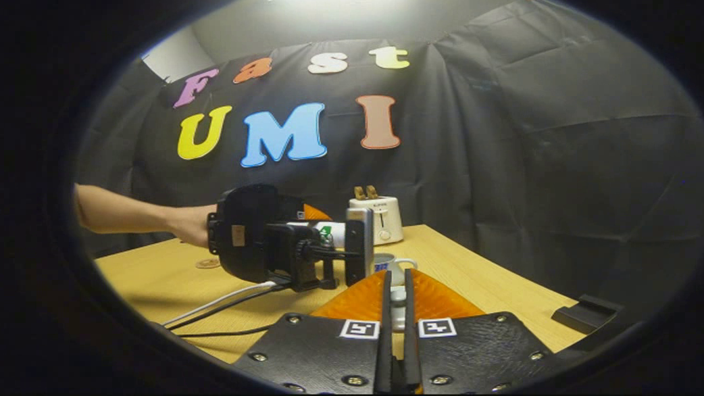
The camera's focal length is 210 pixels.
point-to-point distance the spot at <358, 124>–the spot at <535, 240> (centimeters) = 82.4
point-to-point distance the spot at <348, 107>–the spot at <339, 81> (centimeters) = 16.8
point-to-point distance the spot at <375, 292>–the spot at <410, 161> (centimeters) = 73.9
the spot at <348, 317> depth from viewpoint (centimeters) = 8.0
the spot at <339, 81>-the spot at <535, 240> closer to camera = spot at <535, 240>
